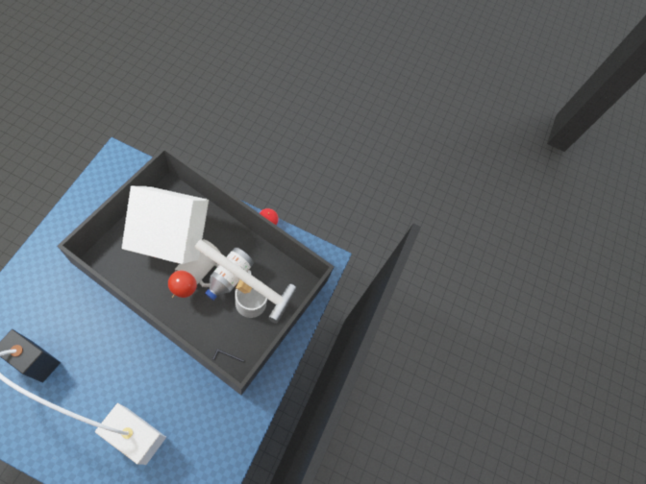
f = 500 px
what depth is the mug near (x=250, y=302) at
I need it in feet. 4.6 feet
I'd like the distance from the camera to the bottle near (x=226, y=278). I need it in feet. 4.3 feet
At what distance from the camera does the box near (x=164, y=224) appear? I need it in feet. 4.2 feet
Which one is less deep in the scene, pixel (x=140, y=428) or pixel (x=473, y=359)? Pixel (x=140, y=428)
Pixel (x=191, y=389) is how far from the camera? I need it in feet. 4.2 feet
Pixel (x=250, y=251) from pixel (x=205, y=268), distance? I need it in feet. 0.5 feet
